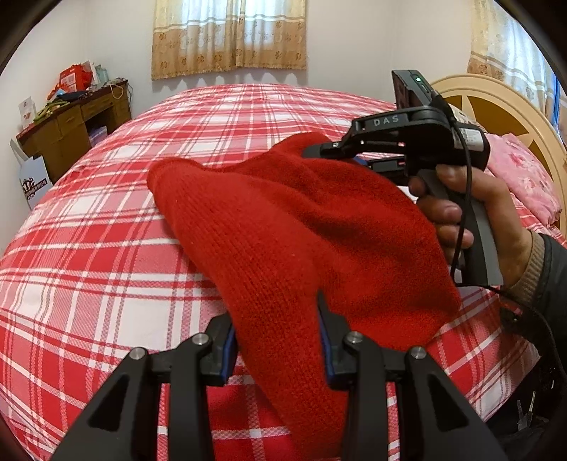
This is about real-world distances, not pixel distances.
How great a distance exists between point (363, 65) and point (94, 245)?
254.6cm

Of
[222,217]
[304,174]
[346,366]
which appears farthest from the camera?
[304,174]

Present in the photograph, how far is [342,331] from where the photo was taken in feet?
0.265

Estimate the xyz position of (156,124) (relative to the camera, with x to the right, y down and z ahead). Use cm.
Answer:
(-33.1, -32.2, 46.3)

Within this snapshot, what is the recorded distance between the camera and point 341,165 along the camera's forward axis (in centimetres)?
15.2

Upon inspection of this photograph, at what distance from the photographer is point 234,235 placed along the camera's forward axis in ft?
0.358

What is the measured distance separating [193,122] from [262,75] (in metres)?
1.786

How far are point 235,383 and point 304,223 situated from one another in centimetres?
11.2

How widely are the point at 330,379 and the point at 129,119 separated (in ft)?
8.481

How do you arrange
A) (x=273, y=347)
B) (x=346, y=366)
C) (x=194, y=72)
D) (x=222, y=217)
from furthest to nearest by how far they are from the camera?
(x=194, y=72)
(x=222, y=217)
(x=273, y=347)
(x=346, y=366)

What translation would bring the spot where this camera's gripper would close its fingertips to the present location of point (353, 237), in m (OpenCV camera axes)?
(0.050, -0.037, 0.005)

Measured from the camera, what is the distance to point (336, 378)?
62 millimetres

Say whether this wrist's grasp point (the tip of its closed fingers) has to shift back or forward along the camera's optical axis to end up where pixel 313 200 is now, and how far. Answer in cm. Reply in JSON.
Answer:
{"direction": "forward", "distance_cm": 2.1}

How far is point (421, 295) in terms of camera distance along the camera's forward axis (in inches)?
4.71

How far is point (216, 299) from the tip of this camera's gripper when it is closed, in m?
0.054

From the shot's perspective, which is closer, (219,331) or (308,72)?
(219,331)

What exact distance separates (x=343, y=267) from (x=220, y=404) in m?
0.118

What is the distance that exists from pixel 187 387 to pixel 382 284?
0.125 meters

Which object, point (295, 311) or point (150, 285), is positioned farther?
point (150, 285)

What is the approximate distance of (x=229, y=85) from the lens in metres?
1.006

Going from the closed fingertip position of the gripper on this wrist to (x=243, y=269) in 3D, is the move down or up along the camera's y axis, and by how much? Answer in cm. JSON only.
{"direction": "up", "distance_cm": 2.2}

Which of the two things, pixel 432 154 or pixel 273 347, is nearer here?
pixel 273 347

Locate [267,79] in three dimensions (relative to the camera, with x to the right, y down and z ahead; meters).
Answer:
(-0.093, -1.600, 1.695)

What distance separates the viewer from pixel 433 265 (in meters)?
0.115

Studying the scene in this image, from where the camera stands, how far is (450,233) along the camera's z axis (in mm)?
126

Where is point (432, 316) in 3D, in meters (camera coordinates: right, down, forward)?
(0.111, 0.053, 0.119)

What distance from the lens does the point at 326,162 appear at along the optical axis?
15.6cm
